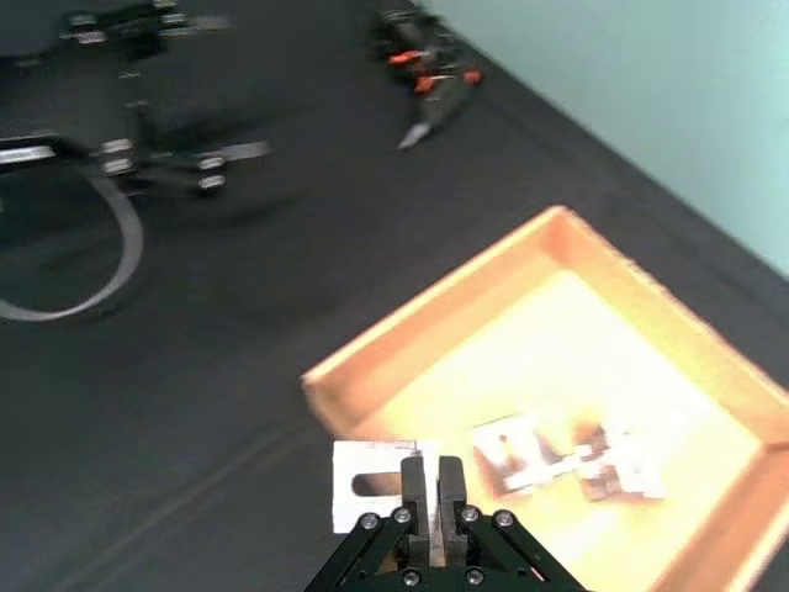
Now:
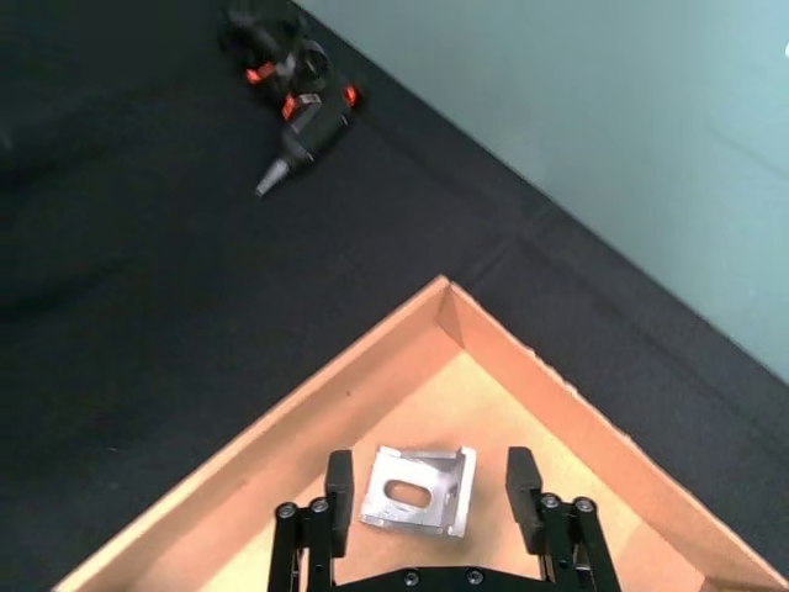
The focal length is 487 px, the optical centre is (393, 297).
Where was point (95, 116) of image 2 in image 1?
[273, 88]
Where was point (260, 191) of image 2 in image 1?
[406, 145]
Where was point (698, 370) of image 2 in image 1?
[761, 300]
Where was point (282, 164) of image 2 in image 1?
[424, 125]
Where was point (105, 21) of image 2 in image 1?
[273, 17]
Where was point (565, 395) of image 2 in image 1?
[650, 296]
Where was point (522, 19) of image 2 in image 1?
[604, 22]
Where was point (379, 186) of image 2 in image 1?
[494, 148]
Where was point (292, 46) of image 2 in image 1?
[430, 35]
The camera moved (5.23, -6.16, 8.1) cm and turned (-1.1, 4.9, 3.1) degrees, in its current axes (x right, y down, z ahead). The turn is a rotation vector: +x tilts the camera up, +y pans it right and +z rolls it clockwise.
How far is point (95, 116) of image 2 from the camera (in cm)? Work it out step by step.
Same point in image 1: (273, 88)
Lens distortion: small
Corrected for the turn = (273, 88) rotated by (1.1, -4.9, -3.1) degrees = (215, 79)
Disparity in x = 215 − 95 = 120 px
Pixels from centre = 215 − 393 = -178 px
Depth = (focal length × move right − pixels from centre × move ahead) / disparity = (487 × 5.23 − (-178) × 8.1) / 120 = (2547.01 − (-1441.8)) / 120 = 3988.81 / 120 = 33.2 cm
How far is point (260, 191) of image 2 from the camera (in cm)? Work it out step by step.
Same point in image 1: (406, 145)
Lens distortion: small
Corrected for the turn = (406, 145) rotated by (1.1, -4.9, -3.1) degrees = (356, 135)
Disparity in x = 356 − 260 = 96 px
Pixels from centre = 356 − 393 = -37 px
Depth = (focal length × move right − pixels from centre × move ahead) / disparity = (487 × 5.23 − (-37) × 8.1) / 96 = (2547.01 − (-299.7)) / 96 = 2846.71 / 96 = 29.7 cm
